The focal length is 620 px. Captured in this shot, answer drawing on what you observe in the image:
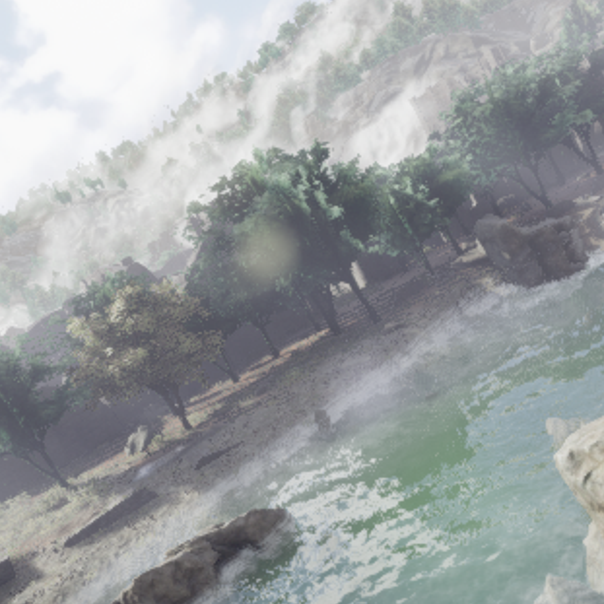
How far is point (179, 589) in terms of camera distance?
16.7 metres

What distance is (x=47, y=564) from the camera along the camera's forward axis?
948 inches

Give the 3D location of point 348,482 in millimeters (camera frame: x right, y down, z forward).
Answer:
(1701, 6582, 22377)

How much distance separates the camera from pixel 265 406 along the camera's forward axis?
3166 centimetres

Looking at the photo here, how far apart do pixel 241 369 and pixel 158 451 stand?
1504cm

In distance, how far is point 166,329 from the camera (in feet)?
97.8

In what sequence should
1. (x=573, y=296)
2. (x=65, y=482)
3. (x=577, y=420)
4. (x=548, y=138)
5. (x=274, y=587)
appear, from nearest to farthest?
1. (x=577, y=420)
2. (x=274, y=587)
3. (x=573, y=296)
4. (x=65, y=482)
5. (x=548, y=138)

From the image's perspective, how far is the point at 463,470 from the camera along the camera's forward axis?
19.5 metres

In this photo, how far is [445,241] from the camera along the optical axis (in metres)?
62.1

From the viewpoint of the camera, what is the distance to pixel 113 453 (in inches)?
1428

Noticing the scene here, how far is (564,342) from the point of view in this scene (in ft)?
86.1

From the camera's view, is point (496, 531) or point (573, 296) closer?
point (496, 531)

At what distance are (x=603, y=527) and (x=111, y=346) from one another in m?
25.1

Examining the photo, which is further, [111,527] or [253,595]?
[111,527]

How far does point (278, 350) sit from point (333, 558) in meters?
28.8

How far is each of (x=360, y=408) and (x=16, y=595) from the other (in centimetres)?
1524

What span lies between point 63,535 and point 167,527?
5327mm

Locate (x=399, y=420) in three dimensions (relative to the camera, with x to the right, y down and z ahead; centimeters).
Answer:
(402, 493, 2548)

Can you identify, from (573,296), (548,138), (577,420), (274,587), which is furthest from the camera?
(548,138)

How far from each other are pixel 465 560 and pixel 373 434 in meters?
10.2

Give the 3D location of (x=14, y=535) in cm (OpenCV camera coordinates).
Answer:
(-1323, 1079, 2860)

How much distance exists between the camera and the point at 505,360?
87.6 ft
